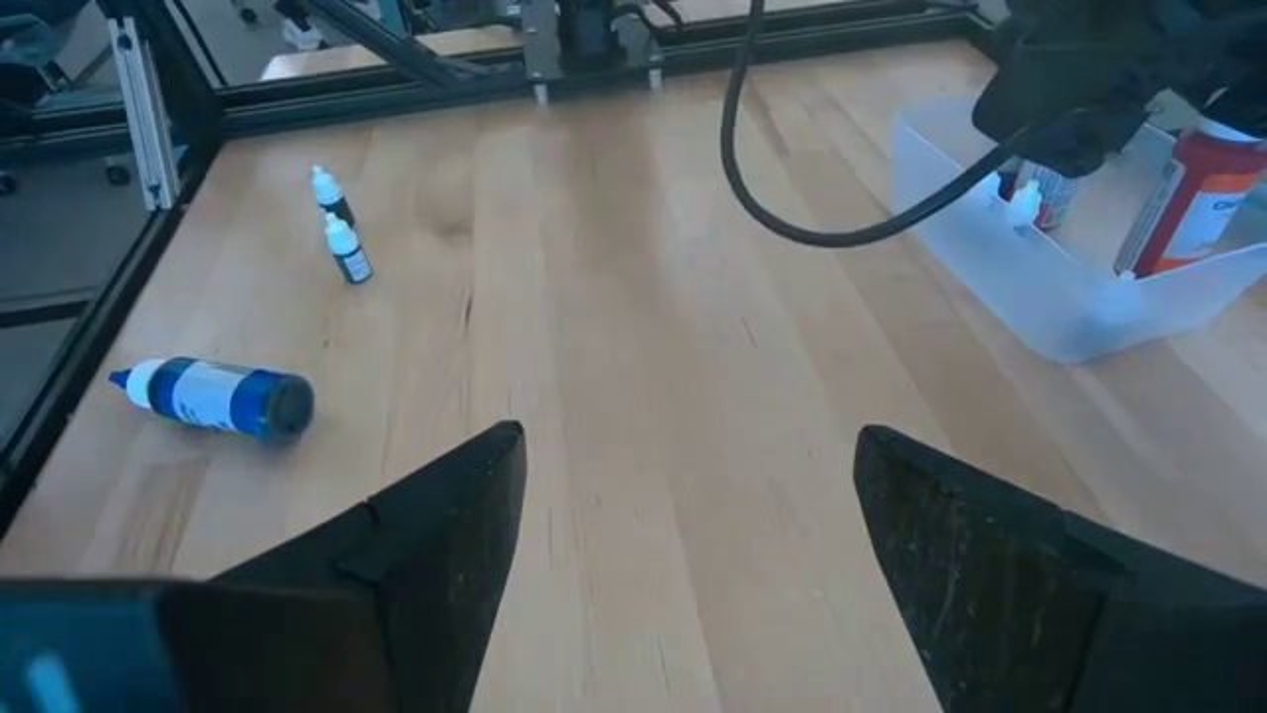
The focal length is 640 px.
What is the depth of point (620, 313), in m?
0.39
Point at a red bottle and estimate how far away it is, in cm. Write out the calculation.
Pixel: (1216, 167)
Edges: (1157, 188), (1225, 224)
Size in pixels = √((1225 - 1157)² + (224 - 188)²) = 77 px
True size ≈ 3.3 cm
Distance from the camera = focal length · true size / size in pixels = 640 · 3.3 / 77 = 27.4 cm
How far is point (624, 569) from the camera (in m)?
0.28
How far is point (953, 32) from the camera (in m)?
0.63
